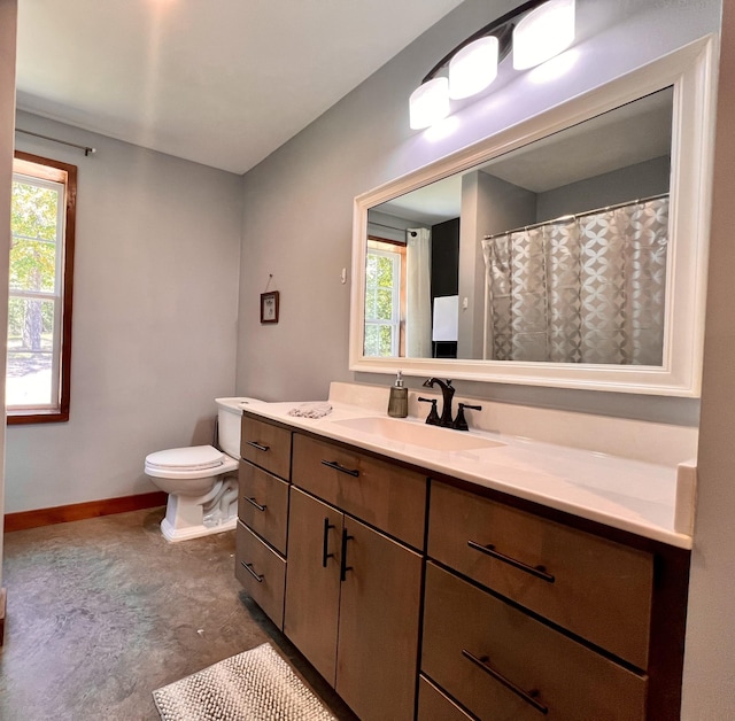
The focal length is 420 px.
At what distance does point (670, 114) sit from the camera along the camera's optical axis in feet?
3.51

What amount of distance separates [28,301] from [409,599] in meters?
2.89

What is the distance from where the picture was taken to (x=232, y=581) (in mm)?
2066

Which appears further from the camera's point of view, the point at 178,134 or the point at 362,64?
the point at 178,134

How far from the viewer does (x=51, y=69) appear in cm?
213

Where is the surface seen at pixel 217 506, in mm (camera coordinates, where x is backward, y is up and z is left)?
(-2707, -946, 968)

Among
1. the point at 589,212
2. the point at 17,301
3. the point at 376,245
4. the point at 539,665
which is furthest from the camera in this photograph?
the point at 17,301

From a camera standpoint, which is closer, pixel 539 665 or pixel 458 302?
pixel 539 665

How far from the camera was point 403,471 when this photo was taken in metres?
1.08

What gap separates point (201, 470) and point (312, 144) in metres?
2.04

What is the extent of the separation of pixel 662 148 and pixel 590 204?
0.20 metres

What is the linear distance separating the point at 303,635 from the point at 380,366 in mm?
1088

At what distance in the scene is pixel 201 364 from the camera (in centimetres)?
319

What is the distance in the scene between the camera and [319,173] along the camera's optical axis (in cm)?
246

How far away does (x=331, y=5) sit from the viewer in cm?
169

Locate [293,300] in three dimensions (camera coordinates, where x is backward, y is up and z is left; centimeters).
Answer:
(-267, 38, 47)

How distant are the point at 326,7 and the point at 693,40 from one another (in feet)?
4.40

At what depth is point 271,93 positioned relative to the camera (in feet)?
7.45

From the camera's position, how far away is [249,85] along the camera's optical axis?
2.20m

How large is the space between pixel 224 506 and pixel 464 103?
2.59 meters

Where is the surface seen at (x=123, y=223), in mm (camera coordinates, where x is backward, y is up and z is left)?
(-2822, 924, 1643)

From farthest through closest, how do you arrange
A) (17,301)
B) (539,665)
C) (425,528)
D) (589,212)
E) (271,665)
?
1. (17,301)
2. (271,665)
3. (589,212)
4. (425,528)
5. (539,665)
